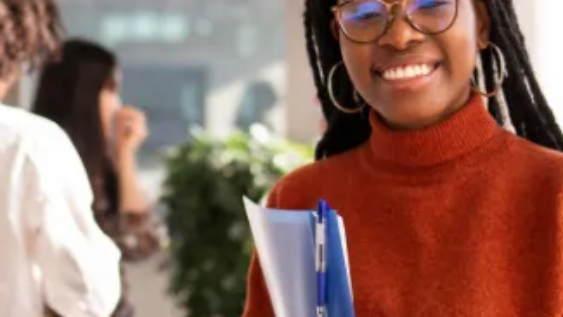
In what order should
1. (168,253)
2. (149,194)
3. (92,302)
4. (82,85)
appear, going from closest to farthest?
(92,302)
(82,85)
(168,253)
(149,194)

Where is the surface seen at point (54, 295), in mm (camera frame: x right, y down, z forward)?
(-285, 173, 1496)

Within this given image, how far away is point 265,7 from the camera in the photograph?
4488 millimetres

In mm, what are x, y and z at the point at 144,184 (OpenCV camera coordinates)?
(-502, 96, 4395)

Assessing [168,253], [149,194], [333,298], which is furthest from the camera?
[149,194]

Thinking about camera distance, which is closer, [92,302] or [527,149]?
[527,149]

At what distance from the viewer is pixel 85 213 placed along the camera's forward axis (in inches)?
59.8

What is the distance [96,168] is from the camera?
2424 mm

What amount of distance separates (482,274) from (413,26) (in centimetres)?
18

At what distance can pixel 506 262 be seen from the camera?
0.86 metres

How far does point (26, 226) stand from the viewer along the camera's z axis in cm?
147

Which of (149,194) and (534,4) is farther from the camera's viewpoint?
(149,194)

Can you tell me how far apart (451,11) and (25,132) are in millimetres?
742

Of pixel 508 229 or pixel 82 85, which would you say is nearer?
pixel 508 229

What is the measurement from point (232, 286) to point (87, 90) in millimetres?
1008

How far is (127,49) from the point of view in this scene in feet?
14.9

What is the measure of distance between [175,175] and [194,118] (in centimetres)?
100

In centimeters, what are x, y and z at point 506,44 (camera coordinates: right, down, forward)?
(17, -8, 91)

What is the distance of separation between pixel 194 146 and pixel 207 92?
38.2 inches

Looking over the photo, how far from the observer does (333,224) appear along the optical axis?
2.74ft

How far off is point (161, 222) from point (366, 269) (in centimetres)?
290

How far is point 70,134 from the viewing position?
7.93 ft

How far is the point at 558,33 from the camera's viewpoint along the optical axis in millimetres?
1547
